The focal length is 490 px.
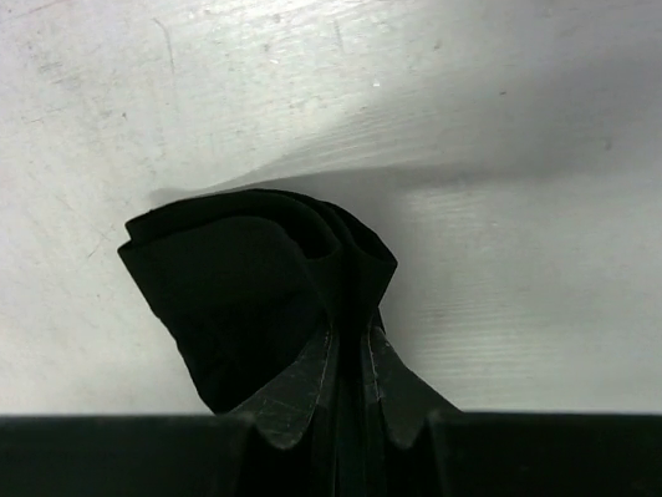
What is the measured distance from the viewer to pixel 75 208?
0.799 ft

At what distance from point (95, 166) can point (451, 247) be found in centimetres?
16.5

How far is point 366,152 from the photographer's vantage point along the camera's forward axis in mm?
197

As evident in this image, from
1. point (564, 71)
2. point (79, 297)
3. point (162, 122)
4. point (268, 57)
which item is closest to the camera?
point (564, 71)

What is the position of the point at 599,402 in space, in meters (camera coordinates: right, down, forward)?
(0.131, 0.075, 0.229)

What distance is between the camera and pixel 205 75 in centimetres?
19.8

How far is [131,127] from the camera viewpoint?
8.51 inches

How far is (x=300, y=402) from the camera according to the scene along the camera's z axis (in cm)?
8.5

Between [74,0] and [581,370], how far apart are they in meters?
0.27

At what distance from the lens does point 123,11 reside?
0.19 meters

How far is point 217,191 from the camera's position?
221 mm

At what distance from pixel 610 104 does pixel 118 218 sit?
21.6 centimetres

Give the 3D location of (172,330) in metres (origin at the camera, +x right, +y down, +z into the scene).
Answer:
(-0.077, 0.040, 0.241)

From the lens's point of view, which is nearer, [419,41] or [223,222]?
[419,41]

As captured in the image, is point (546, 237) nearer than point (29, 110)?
Yes

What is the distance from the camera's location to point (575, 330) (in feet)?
0.70

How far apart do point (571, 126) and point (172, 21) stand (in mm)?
154

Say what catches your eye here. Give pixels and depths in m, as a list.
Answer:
- bunched cloth (237, 293): 0.213 m
